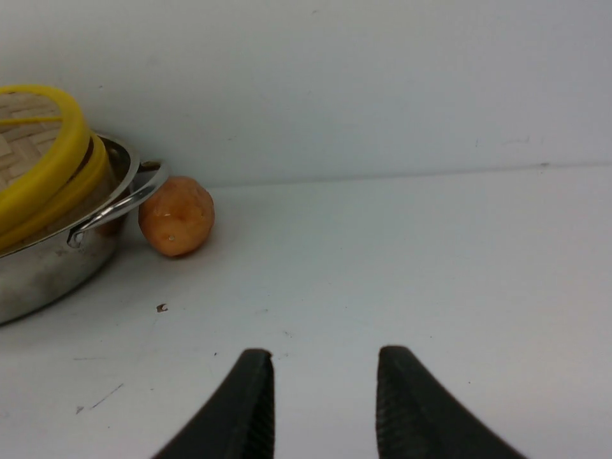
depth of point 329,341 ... 38 cm
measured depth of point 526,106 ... 54 cm
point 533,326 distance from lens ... 37 cm
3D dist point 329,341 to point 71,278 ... 21 cm
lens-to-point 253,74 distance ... 55 cm
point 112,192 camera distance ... 44 cm
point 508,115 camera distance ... 55 cm
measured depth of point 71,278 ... 44 cm
